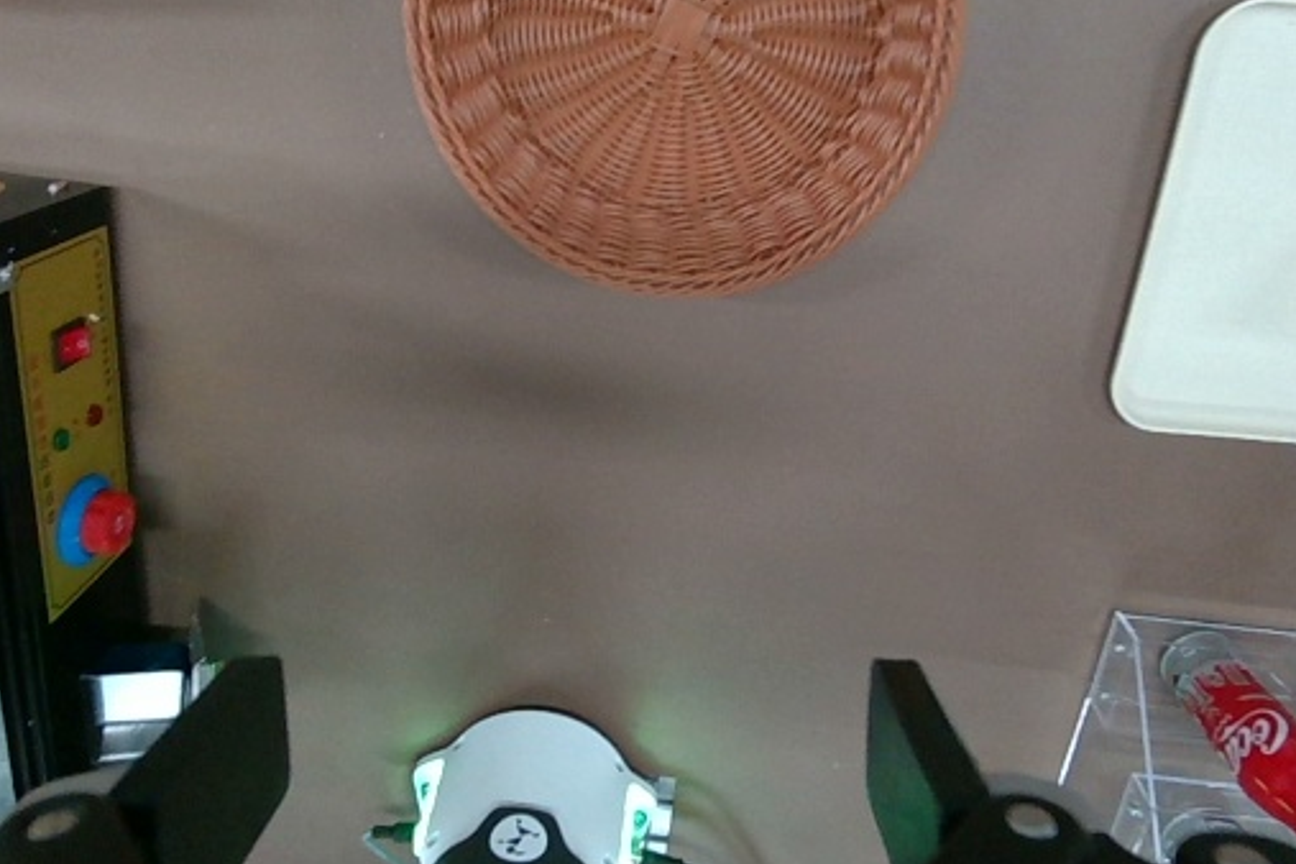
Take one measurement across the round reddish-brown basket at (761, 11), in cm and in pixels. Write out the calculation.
Real size ~ 29.0 cm
Edge pixels: (407, 11), (962, 11)
Size in pixels = 962 - 407 = 555 px
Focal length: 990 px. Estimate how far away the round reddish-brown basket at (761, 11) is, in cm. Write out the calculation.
Distance from the camera = focal length * real size / size in pixels = 990 * 29.0 / 555 = 51.7 cm
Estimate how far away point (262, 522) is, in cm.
70.2
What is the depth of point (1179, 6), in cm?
55.6
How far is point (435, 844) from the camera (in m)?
0.659
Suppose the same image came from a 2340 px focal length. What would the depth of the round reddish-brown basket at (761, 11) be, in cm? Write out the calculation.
Distance from the camera = focal length * real size / size in pixels = 2340 * 29.0 / 555 = 122.3 cm
